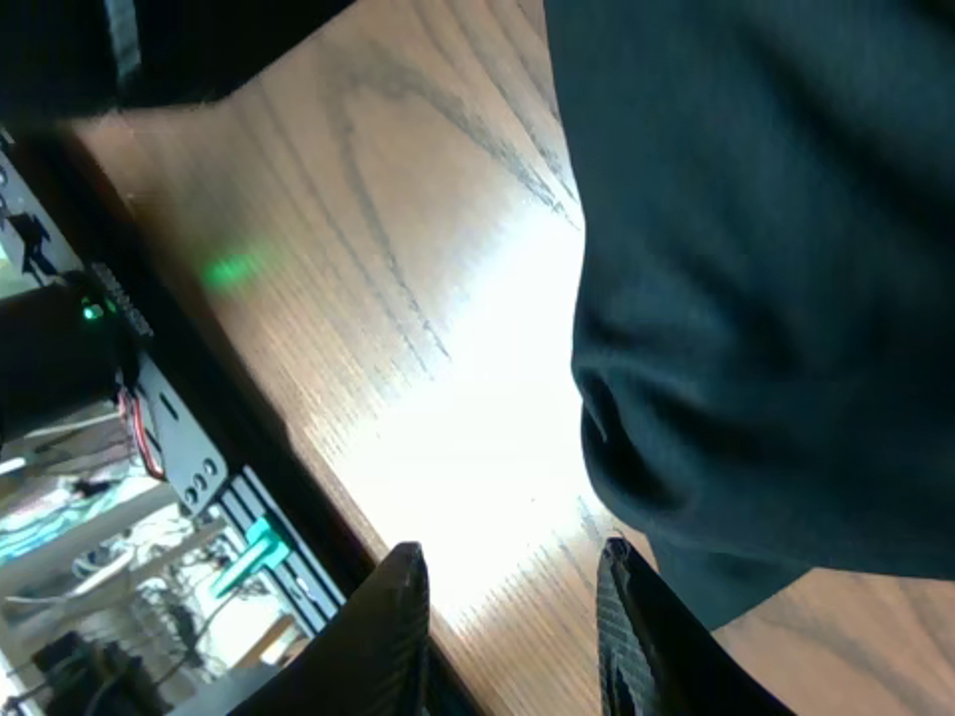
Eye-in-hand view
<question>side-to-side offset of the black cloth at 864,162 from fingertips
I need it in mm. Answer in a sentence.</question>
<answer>Measured sideways from the fingers, the position of the black cloth at 864,162 is 71 millimeters to the right.</answer>
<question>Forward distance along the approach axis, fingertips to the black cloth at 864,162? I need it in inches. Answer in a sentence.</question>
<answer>The axial distance from the jaws to the black cloth at 864,162 is 2.5 inches.</answer>
